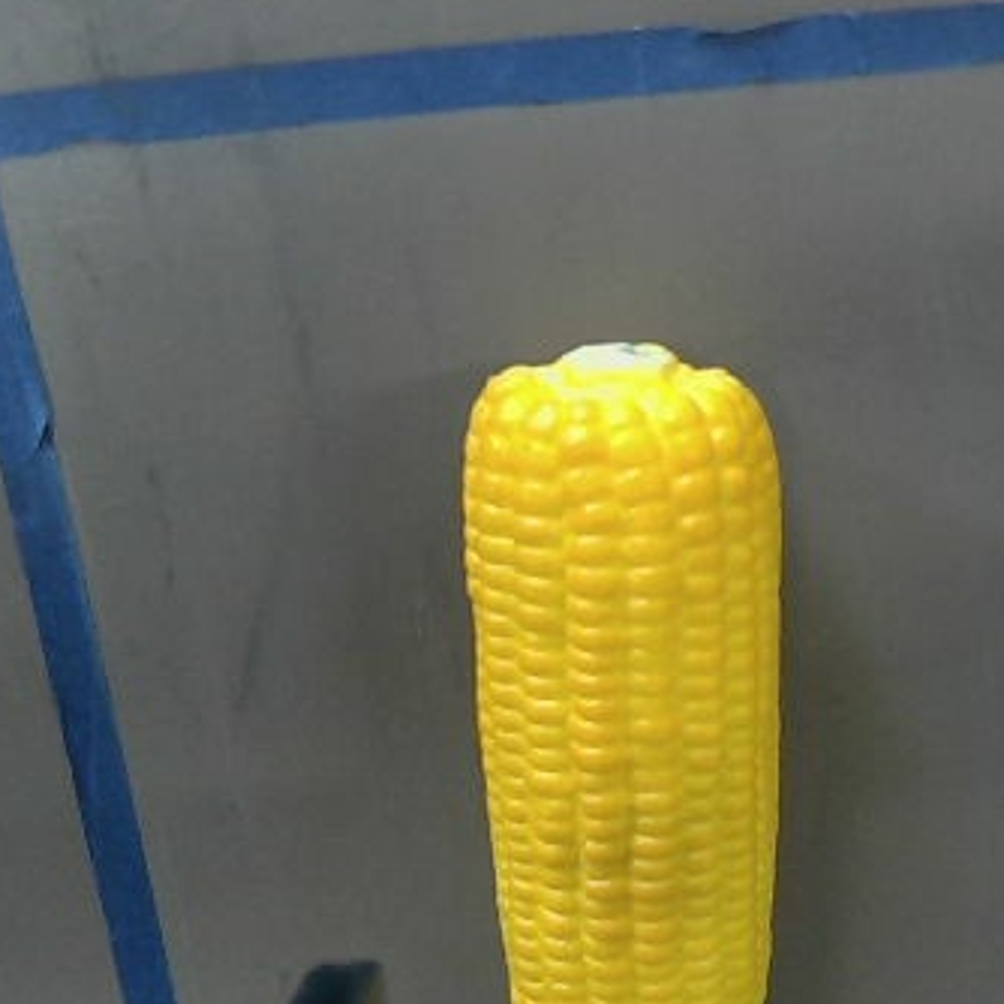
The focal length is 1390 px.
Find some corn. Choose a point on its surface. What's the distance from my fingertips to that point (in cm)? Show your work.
Where the fingertips would meet: at (797, 988), depth ≈ 16.0 cm
Corn: at (617, 482), depth ≈ 19.4 cm
Ahead = object depth - fingertip depth = 19.4 - 16.0 = 3.4 cm
Right of the fingertips ≈ -2.3 cm
Down from the fingertips ≈ -5.8 cm
Total distance = √(ahead² + right² + down²) = √(3.4² + (-2.3)² + (-5.8)²) = 7.1 cm
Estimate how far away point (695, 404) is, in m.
0.200
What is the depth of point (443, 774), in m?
0.257
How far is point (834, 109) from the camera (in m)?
0.228
